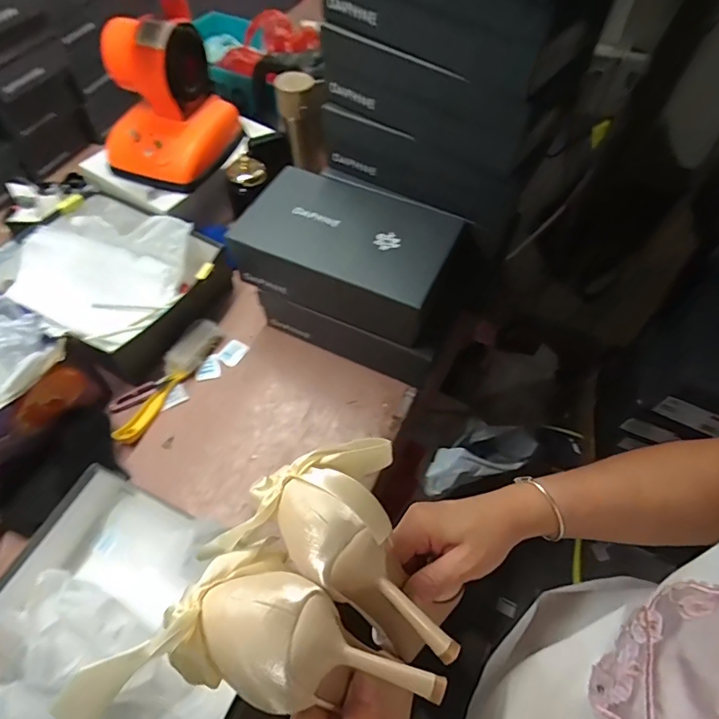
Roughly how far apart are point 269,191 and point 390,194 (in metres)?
0.179

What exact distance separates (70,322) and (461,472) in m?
0.706

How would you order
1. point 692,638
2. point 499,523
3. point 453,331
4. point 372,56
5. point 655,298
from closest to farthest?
point 692,638, point 499,523, point 372,56, point 453,331, point 655,298

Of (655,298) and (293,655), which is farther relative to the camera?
(655,298)

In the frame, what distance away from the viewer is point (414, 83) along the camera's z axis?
0.563m

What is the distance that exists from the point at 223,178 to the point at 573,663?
0.815 m

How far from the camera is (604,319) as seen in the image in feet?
3.383

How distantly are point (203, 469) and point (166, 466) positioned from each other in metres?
0.053

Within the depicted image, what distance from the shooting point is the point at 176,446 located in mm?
701

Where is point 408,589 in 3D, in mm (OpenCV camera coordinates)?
(35, 164, 331)

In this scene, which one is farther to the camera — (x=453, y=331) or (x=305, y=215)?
(x=453, y=331)

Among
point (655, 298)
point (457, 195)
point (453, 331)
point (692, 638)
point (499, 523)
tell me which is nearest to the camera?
point (692, 638)

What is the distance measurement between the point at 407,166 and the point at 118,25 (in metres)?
0.523

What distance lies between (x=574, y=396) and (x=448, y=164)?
0.649m

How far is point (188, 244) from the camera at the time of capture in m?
0.795

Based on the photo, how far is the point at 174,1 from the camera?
738mm

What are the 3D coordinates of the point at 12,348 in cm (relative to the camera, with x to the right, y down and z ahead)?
(-43.2, -1.3, 58.4)

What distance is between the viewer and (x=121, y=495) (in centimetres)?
65.1

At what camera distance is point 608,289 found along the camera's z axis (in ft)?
3.099

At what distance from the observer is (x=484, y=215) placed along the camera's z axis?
0.693 metres

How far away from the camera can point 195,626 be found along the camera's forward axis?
26.1 cm

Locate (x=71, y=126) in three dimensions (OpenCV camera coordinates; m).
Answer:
(-0.641, -0.518, 1.047)

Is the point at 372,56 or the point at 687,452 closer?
the point at 687,452
